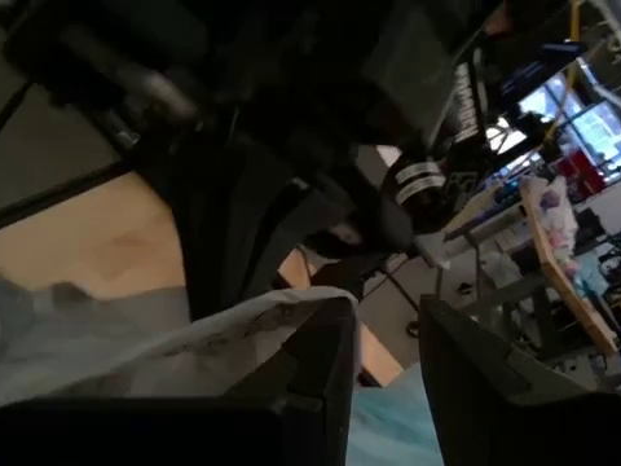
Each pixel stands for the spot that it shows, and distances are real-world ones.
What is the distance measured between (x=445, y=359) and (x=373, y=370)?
2.402ft

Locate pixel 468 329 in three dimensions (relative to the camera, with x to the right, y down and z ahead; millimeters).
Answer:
(30, 18, 78)

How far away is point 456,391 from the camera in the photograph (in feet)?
0.238

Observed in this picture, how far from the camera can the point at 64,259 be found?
0.514 metres

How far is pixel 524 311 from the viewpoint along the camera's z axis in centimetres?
241.2

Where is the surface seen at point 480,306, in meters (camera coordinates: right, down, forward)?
(0.826, 0.354, 1.981)

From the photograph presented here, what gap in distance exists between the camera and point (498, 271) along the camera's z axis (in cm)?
225.3

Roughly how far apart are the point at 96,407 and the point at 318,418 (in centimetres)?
3.0

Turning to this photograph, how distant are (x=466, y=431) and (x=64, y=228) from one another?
570 millimetres

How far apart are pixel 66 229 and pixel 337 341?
55.0cm

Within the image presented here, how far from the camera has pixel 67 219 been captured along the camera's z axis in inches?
21.44

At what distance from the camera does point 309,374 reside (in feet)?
0.211

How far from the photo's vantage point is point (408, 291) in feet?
7.843

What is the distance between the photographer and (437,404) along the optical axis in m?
0.083

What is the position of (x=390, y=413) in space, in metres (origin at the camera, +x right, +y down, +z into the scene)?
(0.120, 0.270, 0.621)

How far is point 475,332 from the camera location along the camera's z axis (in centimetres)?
7.6
